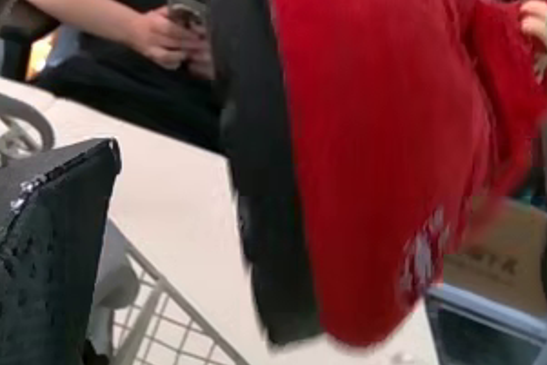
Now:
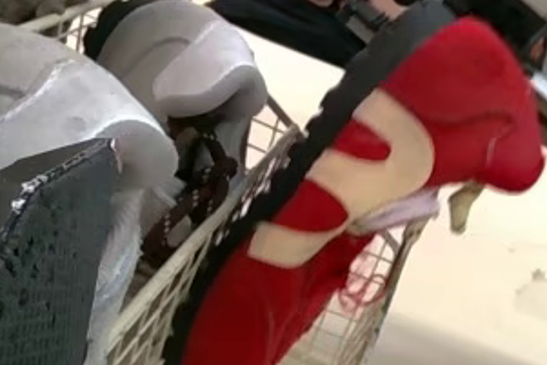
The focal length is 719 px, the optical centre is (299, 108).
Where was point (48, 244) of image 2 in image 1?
on the gripper
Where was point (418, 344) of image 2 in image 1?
out of view
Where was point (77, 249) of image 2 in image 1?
on the gripper
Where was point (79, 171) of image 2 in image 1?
on the gripper
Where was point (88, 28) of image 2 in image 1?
out of view
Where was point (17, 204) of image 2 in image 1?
on the gripper
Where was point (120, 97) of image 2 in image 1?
out of view
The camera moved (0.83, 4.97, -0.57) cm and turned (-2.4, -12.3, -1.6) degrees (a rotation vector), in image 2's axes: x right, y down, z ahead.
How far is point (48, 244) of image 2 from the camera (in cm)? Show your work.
Match in image 1: it moves with the camera, so can't triangulate
Depth ≈ 7.8 cm
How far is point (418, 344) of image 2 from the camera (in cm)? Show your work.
Match in image 1: out of view, so can't triangulate
Depth ≈ 43.4 cm
